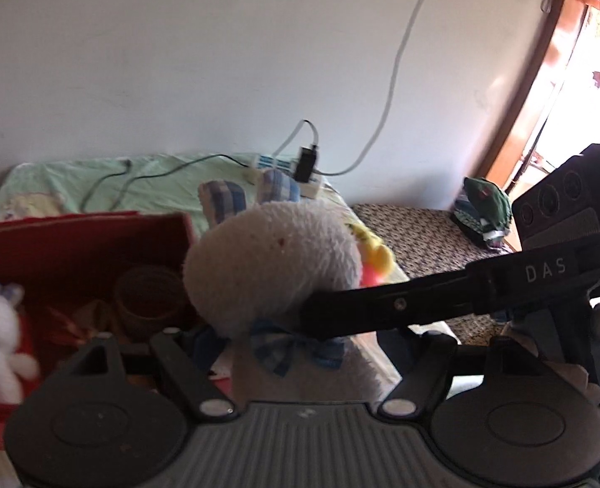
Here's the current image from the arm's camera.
Taking the brown cup at (149, 297) as the reference, the surface at (458, 170) is farther away by 88.6 centimeters.
Taking the surface at (534, 255) as the reference, the white plush rabbit at (272, 263) is farther away by 2.9 centimeters.
Taking the power strip at (311, 189) as the reference, the patterned covered table at (425, 235) is farther away by 36.6 centimeters.
